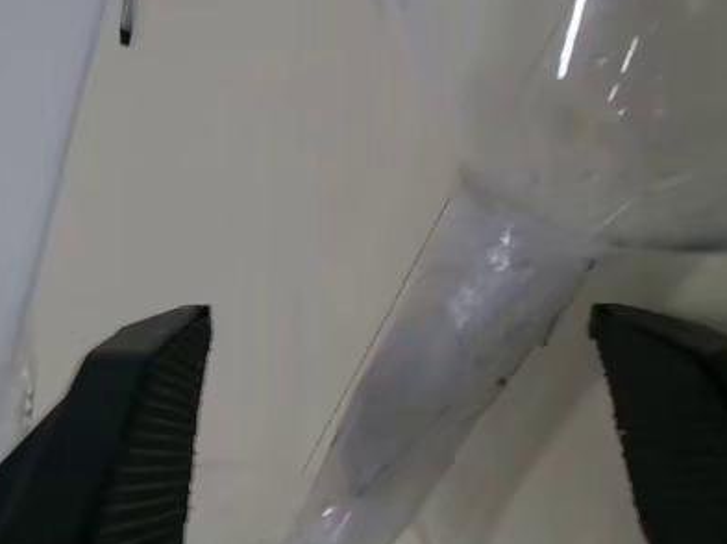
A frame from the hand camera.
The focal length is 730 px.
Measured from the camera, is the surface at (705,298) farther than the surface at (454,411)? Reply YES or NO.
Answer: NO.
farther from camera: the surface at (431,543) or the surface at (34,156)? Answer in a sentence.
Answer: In terms of distance to the camera, between the surface at (431,543) and the surface at (34,156) the larger belongs to the surface at (34,156).
Looking at this photo, what's the depth of the surface at (478,319), in mm? Answer in a sentence.
Answer: The z-distance from the camera to the surface at (478,319) is 105 mm.
How far from the camera would you say the surface at (585,261) is, in mm? Answer in a sentence.
Answer: The distance between the lens and the surface at (585,261) is 95 mm.
What distance separates the surface at (23,365) from the camera, in mm? Answer in a sentence.
Answer: Measured from the camera, the surface at (23,365) is 522 mm away.
I'm wondering how far the surface at (431,543) is from the surface at (585,261). Measure in mm. Answer in a sentence.
Answer: The actual distance between the surface at (585,261) and the surface at (431,543) is close to 61 mm.
